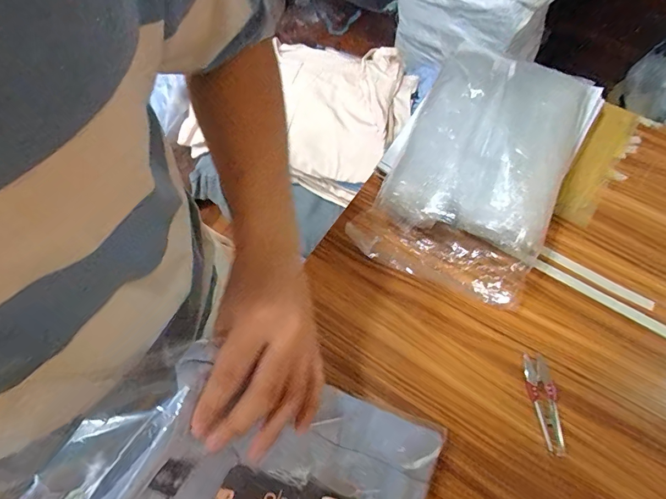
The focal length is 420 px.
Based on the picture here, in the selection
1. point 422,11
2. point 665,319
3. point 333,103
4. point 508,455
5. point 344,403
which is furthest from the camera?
point 422,11

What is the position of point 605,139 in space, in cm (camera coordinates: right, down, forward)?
(37.5, -15.1, 57.2)

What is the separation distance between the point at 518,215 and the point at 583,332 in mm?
155

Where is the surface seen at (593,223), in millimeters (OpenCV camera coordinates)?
(324, -32, 517)

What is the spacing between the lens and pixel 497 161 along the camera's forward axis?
1.464 ft

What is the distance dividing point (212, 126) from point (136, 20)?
0.14 m

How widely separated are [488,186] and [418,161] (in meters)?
0.09

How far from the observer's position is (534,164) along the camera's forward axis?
1.454 ft

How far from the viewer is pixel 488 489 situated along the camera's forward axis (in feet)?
1.32

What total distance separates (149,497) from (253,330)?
14.5cm

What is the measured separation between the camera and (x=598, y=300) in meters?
0.47

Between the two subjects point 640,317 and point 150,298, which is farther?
point 640,317

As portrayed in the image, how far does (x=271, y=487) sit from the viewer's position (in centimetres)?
34.0

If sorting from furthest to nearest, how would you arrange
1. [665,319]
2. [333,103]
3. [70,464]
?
1. [333,103]
2. [665,319]
3. [70,464]

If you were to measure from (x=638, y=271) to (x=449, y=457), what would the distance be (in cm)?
30.9

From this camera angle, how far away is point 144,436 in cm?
28.3

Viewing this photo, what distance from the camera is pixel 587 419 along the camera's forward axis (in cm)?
42.3

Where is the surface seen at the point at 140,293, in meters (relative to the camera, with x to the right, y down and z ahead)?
(-0.149, 0.034, 0.322)

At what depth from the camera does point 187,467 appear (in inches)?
11.95

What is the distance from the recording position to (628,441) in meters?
0.41

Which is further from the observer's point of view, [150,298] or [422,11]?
[422,11]

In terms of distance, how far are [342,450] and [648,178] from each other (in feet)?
1.67

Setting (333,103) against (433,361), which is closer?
(433,361)
